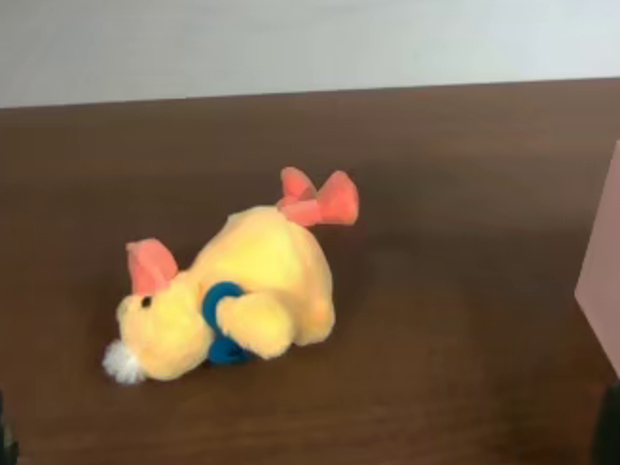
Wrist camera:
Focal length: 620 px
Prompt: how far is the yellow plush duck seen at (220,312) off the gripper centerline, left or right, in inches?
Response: 1.7 in to the left.

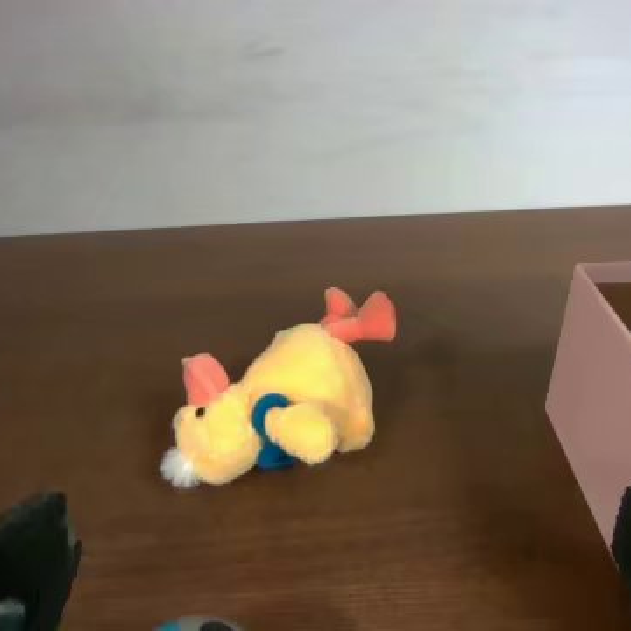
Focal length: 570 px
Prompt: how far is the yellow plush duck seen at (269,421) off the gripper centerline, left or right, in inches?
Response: 1.7 in to the left.

